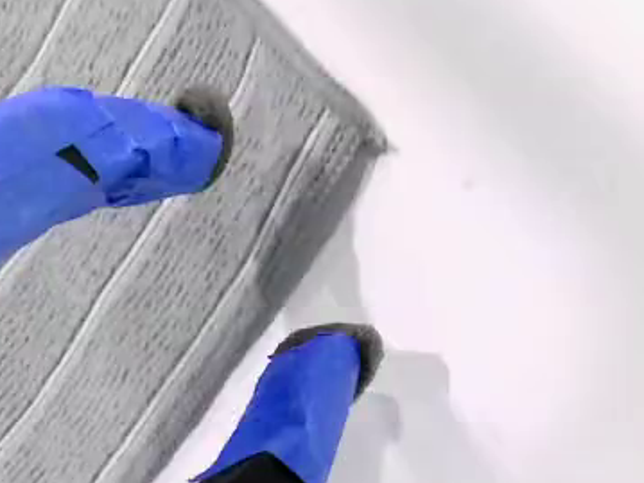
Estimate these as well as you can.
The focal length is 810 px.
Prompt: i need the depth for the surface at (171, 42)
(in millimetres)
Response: 180

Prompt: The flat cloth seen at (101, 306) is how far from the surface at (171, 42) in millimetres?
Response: 62

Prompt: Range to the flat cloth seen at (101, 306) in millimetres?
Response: 193

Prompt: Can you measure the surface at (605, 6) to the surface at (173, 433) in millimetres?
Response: 130

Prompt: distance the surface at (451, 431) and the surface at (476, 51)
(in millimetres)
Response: 76

